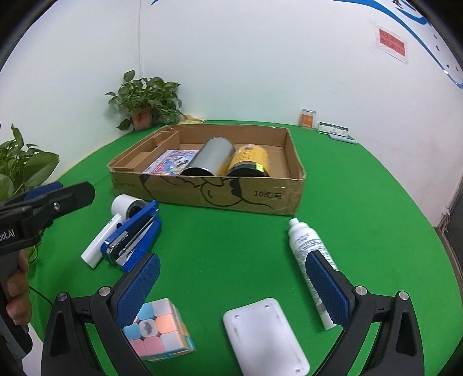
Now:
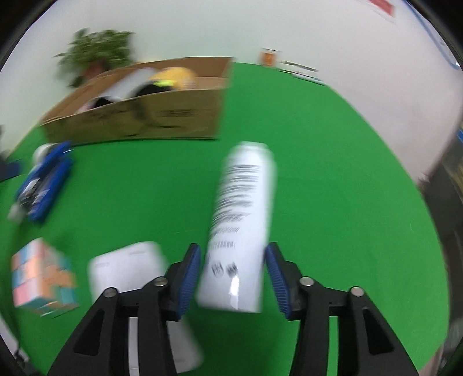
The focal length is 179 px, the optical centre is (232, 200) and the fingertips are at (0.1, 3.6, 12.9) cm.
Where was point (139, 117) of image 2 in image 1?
[235, 193]
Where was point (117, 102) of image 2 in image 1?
[215, 177]
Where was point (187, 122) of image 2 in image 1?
[275, 202]
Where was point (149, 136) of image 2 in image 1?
[239, 209]
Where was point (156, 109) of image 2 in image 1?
[251, 189]
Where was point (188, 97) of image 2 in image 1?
[280, 184]
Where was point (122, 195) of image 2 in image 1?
[228, 259]
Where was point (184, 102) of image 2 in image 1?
[276, 187]
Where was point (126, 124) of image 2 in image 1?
[220, 196]
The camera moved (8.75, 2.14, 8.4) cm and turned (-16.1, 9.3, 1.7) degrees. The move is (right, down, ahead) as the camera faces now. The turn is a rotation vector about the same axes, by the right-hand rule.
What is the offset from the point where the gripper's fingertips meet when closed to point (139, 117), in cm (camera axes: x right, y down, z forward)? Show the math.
Same point in image 1: (235, 193)
Lens distortion: too large to triangulate
Estimated depth ~ 21.3 cm
Right of the camera ~ -13.5 cm
Down from the camera ~ -12.1 cm
From the fingertips = (right, down, depth) - fingertips = (-13.5, -12.1, 21.3) - (0.1, 3.6, 12.9) = (-13.6, -15.7, 8.4) cm
Is that point where the fingertips would close? no
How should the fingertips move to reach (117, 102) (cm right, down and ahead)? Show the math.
Same point in image 1: (215, 177)
Lens distortion: too large to triangulate
Estimated depth ~ 18.7 cm
Right of the camera ~ -16.5 cm
Down from the camera ~ -14.1 cm
From the fingertips = (right, down, depth) - fingertips = (-16.5, -14.1, 18.7) - (0.1, 3.6, 12.9) = (-16.6, -17.7, 5.8) cm
Is that point where the fingertips would close? no
